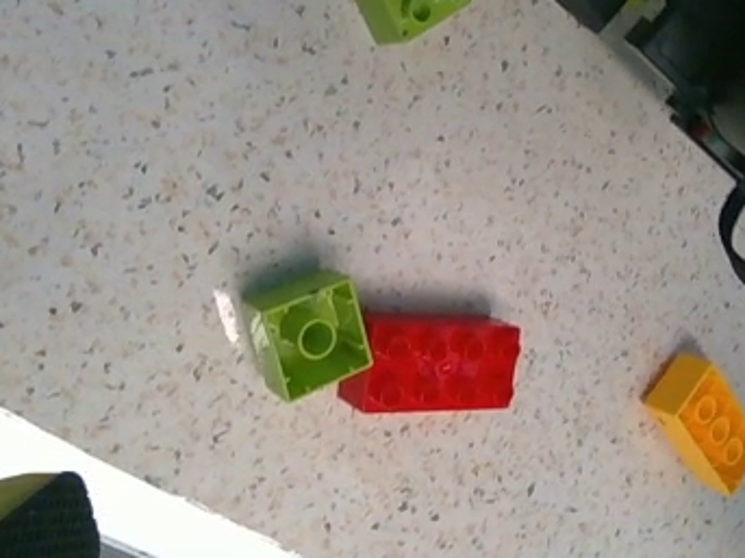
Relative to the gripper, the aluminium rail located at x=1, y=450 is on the left.
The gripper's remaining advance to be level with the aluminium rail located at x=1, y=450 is 0.115 meters.
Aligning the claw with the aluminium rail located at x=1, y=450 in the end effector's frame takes 0.129 meters to the left and 0.099 meters down.
